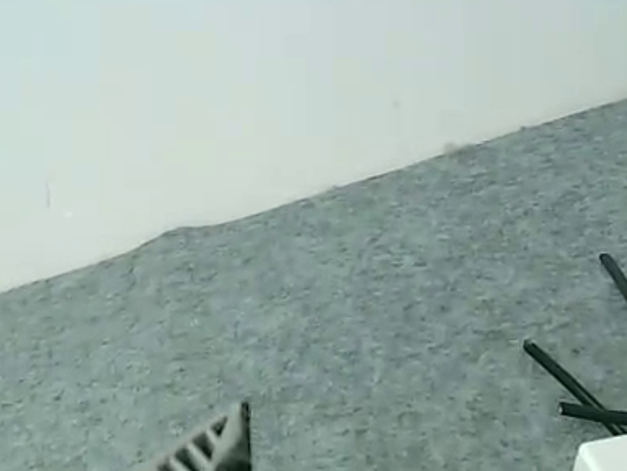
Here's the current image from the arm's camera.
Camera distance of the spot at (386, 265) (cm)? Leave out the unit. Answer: 37.4
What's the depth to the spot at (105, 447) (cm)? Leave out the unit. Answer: 32.7
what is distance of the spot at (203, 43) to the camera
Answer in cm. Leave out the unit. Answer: 41.9
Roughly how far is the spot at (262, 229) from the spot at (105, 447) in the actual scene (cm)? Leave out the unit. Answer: 16.3
